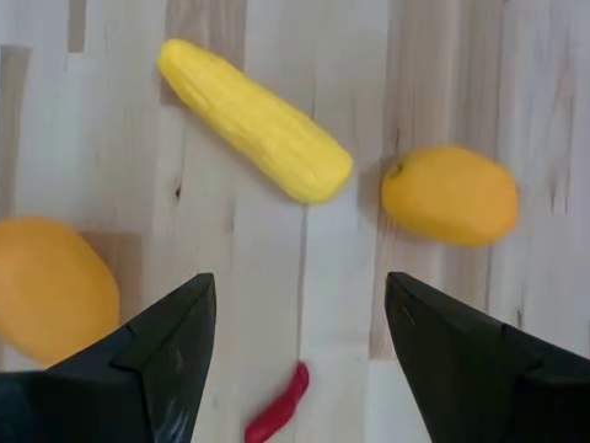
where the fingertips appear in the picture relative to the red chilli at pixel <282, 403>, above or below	above
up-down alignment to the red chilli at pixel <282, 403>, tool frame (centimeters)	down 12.4
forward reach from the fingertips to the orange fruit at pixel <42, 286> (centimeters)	5.8
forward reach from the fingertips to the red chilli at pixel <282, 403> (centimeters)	8.6
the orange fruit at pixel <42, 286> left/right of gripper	left
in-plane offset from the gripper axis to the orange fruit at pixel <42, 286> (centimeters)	left 10.9, down 3.1
